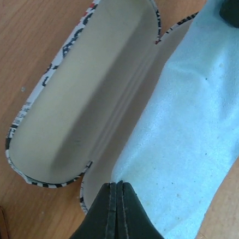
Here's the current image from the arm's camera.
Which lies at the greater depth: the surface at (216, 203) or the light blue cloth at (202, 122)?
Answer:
surface at (216, 203)
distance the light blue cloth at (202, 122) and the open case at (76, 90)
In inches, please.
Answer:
3.5
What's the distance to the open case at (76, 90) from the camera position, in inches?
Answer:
6.1
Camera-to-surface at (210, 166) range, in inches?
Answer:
4.8
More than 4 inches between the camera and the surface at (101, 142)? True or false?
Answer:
true
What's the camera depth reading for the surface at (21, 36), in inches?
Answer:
7.4
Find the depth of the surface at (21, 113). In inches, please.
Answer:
4.8
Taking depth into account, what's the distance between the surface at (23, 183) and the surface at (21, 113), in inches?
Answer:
2.5
